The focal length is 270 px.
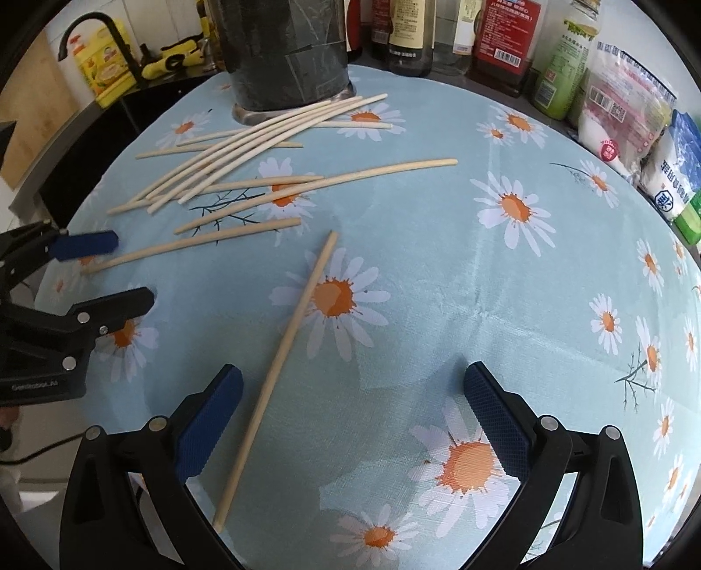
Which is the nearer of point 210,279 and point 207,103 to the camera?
point 210,279

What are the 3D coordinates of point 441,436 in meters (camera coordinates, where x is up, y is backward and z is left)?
(-0.064, -0.101, -0.040)

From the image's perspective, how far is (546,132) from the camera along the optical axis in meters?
0.190

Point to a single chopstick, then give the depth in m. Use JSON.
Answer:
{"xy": [280, 364], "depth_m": 0.114}

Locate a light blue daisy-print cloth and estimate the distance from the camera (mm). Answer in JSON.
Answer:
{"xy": [482, 285], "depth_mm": 128}

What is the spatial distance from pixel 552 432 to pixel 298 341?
0.108 m

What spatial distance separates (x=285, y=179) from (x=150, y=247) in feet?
0.333

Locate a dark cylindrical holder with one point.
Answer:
[285, 52]

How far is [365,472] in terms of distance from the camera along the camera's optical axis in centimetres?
9.6

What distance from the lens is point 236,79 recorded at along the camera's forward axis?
15.6cm

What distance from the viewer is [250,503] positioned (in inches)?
3.52

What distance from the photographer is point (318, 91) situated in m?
0.172

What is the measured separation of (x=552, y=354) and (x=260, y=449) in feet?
0.501

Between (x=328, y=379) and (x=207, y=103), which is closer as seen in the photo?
(x=328, y=379)

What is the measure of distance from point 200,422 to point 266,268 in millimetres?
83

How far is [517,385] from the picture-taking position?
0.353 feet

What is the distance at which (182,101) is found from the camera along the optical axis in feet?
0.746

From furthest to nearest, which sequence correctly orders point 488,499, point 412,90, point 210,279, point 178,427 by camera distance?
point 412,90 > point 210,279 > point 488,499 > point 178,427

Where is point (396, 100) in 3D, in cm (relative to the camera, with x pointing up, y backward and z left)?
(17.3, -19.7, -4.2)

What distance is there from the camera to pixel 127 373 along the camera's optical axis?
11.2 cm
